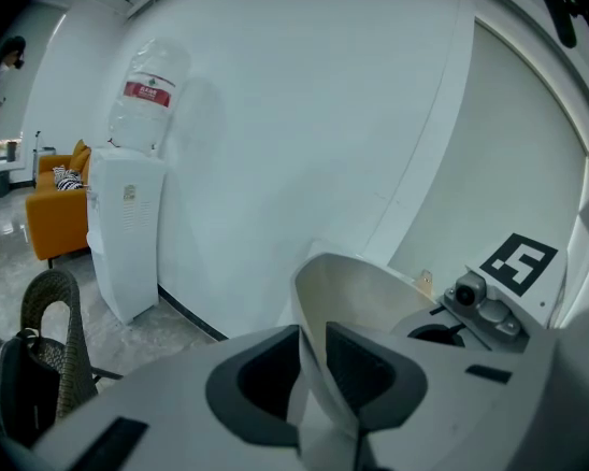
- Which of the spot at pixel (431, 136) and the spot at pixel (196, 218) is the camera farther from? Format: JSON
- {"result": "spot at pixel (196, 218)"}
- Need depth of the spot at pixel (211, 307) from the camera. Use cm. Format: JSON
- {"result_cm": 72.7}
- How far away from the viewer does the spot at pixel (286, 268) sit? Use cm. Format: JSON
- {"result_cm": 56.7}
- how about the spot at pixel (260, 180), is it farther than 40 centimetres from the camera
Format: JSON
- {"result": true}
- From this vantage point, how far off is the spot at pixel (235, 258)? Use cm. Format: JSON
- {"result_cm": 62.0}
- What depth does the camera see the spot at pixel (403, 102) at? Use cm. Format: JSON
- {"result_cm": 35.9}
